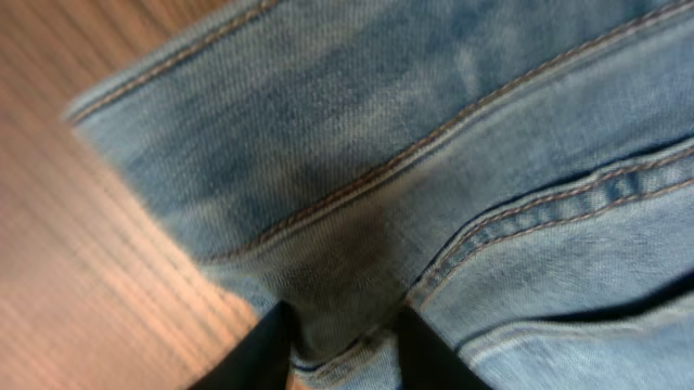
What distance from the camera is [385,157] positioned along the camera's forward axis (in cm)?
11.8

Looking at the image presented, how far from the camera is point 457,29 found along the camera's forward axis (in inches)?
4.16

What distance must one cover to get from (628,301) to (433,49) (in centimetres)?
12.8

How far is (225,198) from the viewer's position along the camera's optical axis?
120 mm

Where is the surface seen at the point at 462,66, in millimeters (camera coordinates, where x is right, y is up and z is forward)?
(36, 40, 110)

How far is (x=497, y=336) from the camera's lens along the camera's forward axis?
0.477 feet

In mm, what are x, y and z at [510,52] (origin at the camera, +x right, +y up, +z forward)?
(50, 45, 109)

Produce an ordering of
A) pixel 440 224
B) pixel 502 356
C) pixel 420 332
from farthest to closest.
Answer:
pixel 502 356, pixel 440 224, pixel 420 332

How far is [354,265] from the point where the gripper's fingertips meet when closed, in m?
0.03

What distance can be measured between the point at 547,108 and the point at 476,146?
2.5 cm

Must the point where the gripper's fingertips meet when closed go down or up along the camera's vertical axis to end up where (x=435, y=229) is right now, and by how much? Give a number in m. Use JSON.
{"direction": "up", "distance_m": 0.022}

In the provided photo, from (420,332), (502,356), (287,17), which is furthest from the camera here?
(502,356)

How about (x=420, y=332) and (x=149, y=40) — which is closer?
(x=420, y=332)

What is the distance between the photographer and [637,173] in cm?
12.2

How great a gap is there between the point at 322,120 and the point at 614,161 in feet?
0.34

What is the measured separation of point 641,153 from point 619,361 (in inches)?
3.64

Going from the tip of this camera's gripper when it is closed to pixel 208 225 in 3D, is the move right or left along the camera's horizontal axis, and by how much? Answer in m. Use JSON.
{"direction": "left", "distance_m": 0.048}

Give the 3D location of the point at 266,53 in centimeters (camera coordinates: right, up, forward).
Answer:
(-2.5, 4.3, 10.6)

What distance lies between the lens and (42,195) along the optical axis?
4.85 inches

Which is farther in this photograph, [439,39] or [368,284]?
[368,284]

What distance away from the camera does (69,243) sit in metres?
0.13

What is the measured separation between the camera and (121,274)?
136 millimetres

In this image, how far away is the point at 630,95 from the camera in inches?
4.43

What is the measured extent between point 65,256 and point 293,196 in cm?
9.2

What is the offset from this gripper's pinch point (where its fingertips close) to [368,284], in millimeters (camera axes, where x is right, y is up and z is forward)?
(8, 1, 34)

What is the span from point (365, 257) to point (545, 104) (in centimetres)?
7.9

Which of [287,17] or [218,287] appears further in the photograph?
[218,287]
